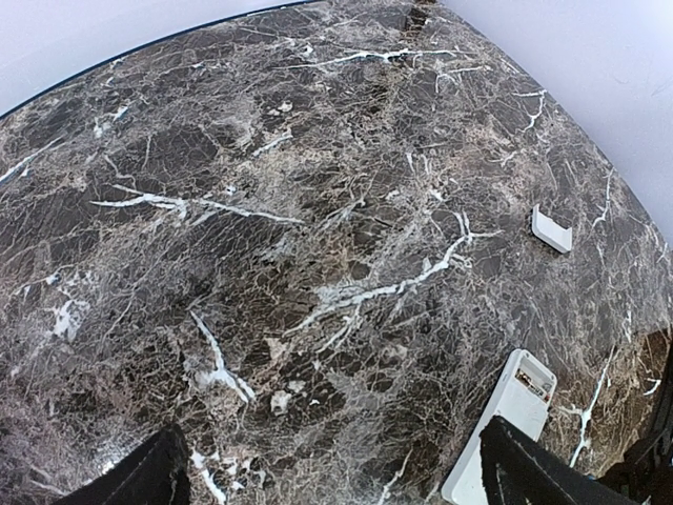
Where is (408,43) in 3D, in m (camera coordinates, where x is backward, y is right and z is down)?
(-0.430, 0.111, -0.289)

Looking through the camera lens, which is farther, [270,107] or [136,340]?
[270,107]

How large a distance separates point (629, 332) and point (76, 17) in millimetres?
711

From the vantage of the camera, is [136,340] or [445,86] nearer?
[136,340]

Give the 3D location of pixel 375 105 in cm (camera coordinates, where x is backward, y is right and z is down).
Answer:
(-35.3, 5.0, -15.4)

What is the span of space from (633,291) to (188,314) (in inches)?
19.94

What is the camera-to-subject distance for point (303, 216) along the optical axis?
0.278 meters

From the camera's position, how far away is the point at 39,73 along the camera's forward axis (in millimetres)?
267

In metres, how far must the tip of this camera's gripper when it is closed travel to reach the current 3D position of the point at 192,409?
0.148

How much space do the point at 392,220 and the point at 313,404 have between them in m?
0.160

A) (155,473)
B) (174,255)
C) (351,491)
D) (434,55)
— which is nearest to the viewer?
(155,473)

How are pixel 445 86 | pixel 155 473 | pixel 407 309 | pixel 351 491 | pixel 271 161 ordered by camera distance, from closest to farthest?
pixel 155 473
pixel 351 491
pixel 407 309
pixel 271 161
pixel 445 86

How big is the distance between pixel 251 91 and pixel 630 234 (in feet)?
1.766

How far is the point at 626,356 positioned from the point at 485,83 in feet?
1.312

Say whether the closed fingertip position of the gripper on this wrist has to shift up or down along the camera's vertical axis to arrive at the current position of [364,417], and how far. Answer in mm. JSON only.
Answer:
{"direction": "down", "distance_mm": 56}

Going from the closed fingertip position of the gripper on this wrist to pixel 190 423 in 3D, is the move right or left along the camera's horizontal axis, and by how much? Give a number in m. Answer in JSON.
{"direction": "left", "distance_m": 0.089}

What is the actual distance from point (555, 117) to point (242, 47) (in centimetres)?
46.7

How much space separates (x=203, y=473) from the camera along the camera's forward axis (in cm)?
18.7

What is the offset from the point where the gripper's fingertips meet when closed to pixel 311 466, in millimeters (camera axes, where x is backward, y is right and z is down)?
(-113, -13, 83)

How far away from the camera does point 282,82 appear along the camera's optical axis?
0.337m

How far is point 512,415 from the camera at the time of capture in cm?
23.1

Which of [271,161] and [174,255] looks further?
[271,161]

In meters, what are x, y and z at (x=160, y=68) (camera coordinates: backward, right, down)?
(-0.312, -0.173, -0.191)

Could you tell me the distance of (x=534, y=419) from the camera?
9.19 inches

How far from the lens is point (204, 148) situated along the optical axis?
0.283m

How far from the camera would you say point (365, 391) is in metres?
0.234

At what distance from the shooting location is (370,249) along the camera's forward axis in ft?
0.919
